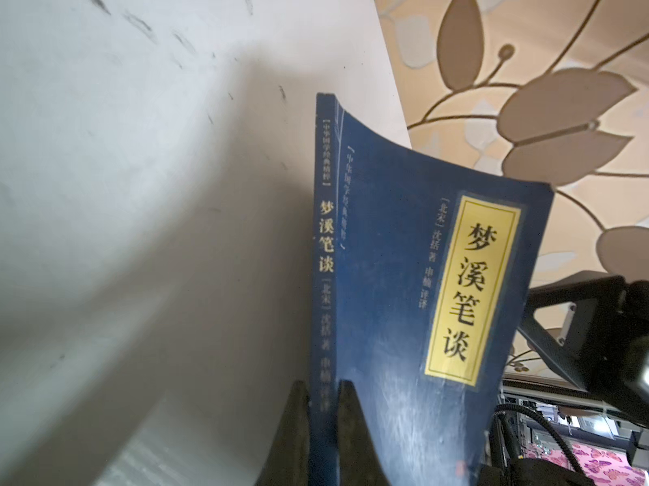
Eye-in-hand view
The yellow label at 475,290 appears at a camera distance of 15.0 centimetres.
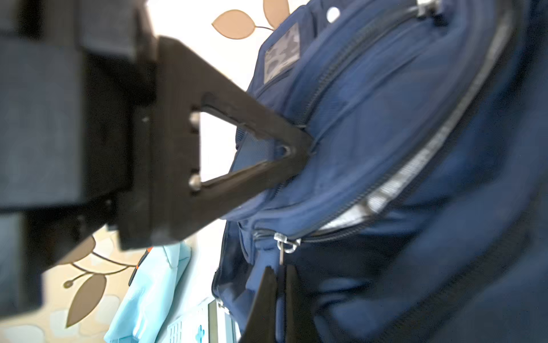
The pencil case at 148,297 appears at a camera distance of 37.2 centimetres.
